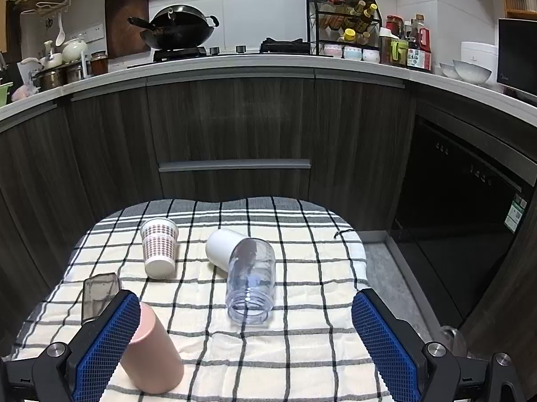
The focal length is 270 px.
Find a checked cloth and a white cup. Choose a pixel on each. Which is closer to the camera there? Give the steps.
Checked cloth: at (287, 400), depth ~ 26.6 cm
White cup: at (223, 240), depth ~ 43.9 cm
Depths: 26.6 < 43.9
Answer: checked cloth
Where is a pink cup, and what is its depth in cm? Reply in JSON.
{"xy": [151, 360], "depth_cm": 24.6}
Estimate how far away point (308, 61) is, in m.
0.798
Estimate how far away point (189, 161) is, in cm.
103.4
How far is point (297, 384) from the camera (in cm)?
28.4
